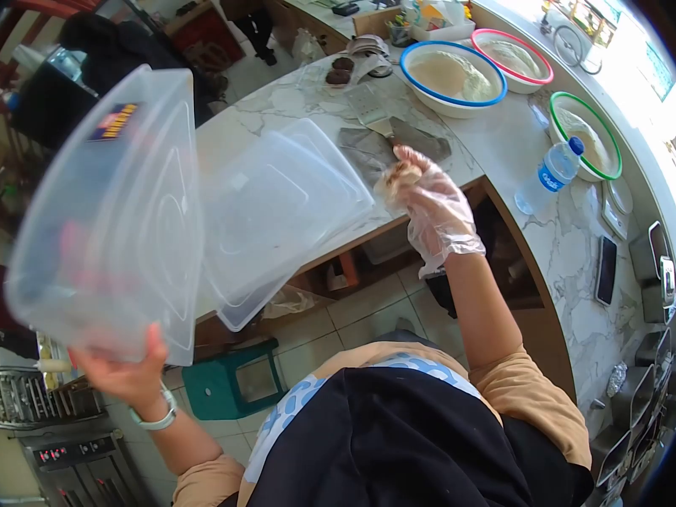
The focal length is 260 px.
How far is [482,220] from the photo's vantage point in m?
0.698

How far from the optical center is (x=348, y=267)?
104.8 cm

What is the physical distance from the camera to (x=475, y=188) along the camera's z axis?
0.547 m

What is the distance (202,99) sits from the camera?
4.434 feet

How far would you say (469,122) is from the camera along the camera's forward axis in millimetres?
528

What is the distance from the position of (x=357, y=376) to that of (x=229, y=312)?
310 millimetres

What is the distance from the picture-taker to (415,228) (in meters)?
0.304

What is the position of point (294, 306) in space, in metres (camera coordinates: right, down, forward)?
(-0.159, 0.198, 0.951)

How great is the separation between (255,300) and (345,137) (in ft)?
1.365

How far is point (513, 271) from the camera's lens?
2.284 feet

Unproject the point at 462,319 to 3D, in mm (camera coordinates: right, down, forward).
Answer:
(170, 87, 317)

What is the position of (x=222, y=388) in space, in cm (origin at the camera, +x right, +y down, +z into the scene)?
(-44.3, 53.1, 85.0)

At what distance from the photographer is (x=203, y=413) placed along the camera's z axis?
0.851m

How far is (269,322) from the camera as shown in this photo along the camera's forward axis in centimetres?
134.8

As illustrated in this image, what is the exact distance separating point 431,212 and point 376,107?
43.8 centimetres
